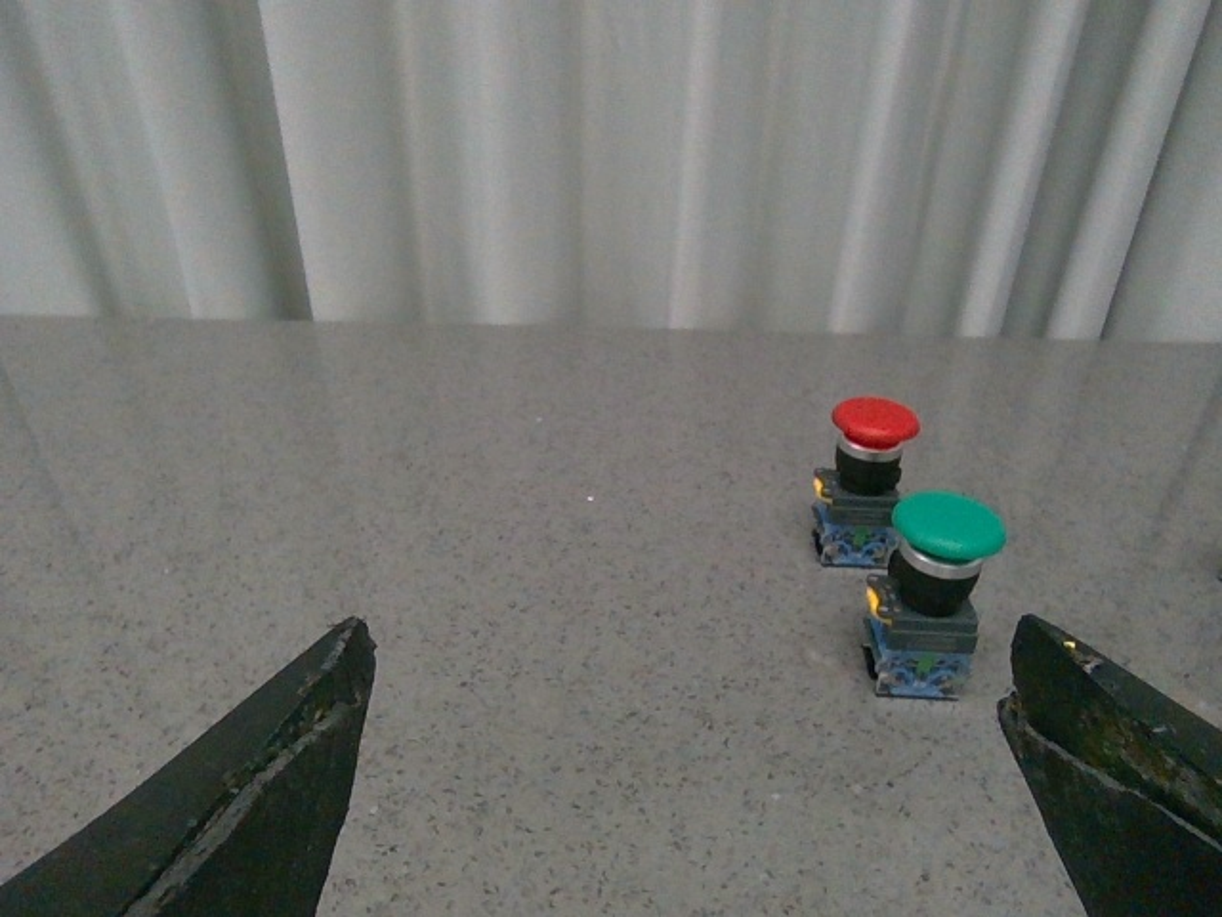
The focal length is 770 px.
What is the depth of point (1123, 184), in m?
0.593
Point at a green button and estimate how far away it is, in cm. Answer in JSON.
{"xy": [951, 526], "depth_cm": 25.6}
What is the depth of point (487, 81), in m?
0.570
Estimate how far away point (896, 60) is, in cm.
55.3
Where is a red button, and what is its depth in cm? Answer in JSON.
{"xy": [881, 425], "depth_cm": 33.7}
